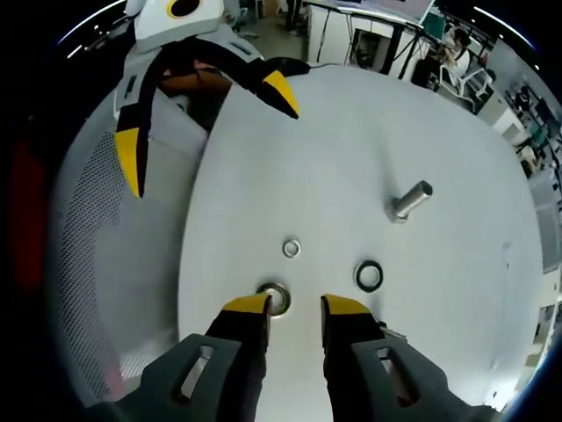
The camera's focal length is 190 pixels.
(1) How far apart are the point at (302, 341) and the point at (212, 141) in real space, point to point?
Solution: 280 millimeters.
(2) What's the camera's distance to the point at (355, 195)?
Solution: 211 millimeters.
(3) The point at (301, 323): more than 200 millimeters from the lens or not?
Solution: No.
